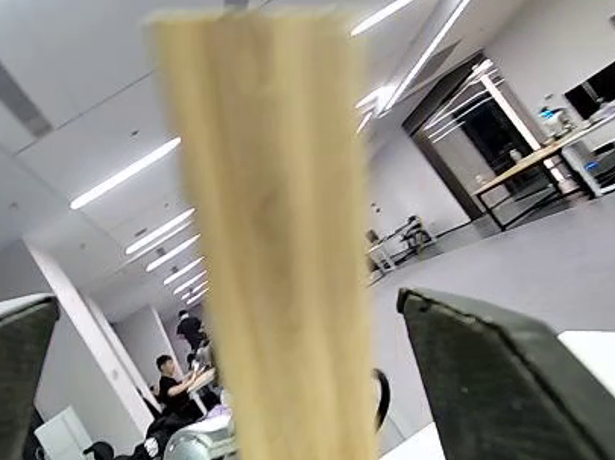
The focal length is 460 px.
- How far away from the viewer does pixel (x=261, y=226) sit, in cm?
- 9.7 cm.
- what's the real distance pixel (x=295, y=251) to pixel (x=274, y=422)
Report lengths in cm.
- 4.4 cm.
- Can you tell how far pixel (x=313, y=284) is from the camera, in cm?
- 10.4 cm.
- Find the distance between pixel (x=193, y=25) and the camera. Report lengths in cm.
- 8.6 cm.
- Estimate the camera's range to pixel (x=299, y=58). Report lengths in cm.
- 8.9 cm.
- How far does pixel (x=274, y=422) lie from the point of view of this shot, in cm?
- 11.0 cm.
